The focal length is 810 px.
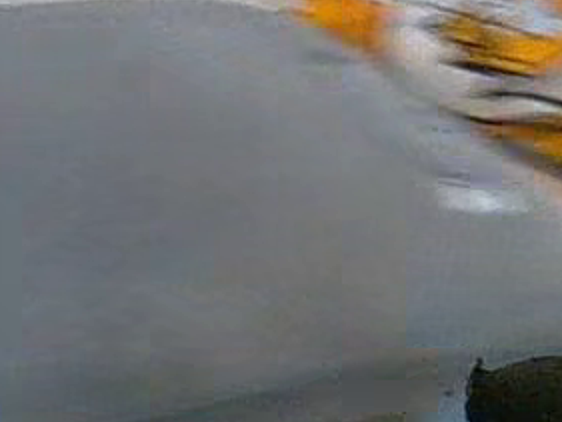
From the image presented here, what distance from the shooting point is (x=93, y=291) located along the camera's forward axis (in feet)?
0.686

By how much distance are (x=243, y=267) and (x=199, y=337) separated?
0.026 meters

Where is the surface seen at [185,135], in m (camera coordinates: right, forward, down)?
(-0.030, 0.254, -0.023)

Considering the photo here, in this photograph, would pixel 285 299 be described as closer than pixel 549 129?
Yes

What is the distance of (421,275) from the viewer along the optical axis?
0.853 feet

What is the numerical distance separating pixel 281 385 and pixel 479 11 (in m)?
0.639

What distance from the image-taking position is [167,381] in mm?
210

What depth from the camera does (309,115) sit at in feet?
0.923

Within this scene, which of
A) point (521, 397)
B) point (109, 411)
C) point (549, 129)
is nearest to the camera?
point (521, 397)

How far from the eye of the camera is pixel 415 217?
27.0cm

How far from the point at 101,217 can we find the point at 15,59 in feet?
0.263

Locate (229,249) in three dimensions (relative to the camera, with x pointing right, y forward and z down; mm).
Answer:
(-15, 232, 11)

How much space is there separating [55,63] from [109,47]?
0.080 ft

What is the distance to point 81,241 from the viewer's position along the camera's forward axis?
215mm

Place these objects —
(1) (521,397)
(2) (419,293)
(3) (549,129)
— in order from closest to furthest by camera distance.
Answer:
1. (1) (521,397)
2. (2) (419,293)
3. (3) (549,129)

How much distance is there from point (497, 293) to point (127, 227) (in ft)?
0.407

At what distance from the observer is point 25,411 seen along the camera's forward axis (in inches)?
7.52

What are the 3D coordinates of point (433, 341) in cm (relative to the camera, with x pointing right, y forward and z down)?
(4.6, 25.7, 4.1)

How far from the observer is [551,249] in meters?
0.294

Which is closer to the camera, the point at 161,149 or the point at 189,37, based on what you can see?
the point at 161,149

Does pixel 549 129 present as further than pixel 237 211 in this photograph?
Yes

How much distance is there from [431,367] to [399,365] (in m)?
0.013

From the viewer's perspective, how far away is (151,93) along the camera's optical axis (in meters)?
0.266
